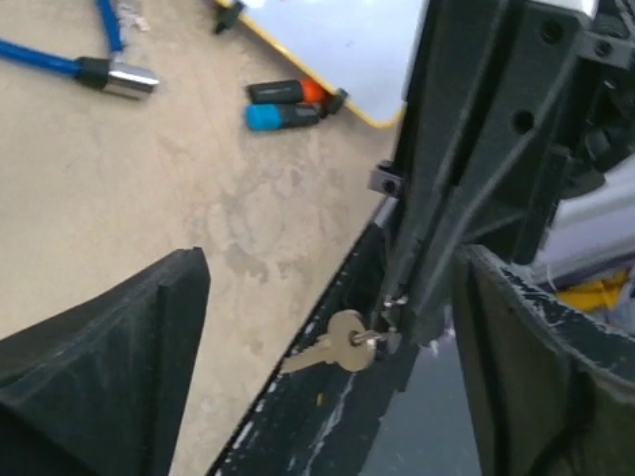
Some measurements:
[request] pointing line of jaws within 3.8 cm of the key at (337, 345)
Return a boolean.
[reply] False
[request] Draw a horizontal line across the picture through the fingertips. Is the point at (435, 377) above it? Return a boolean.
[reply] False
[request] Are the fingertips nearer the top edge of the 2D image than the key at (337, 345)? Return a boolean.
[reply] True
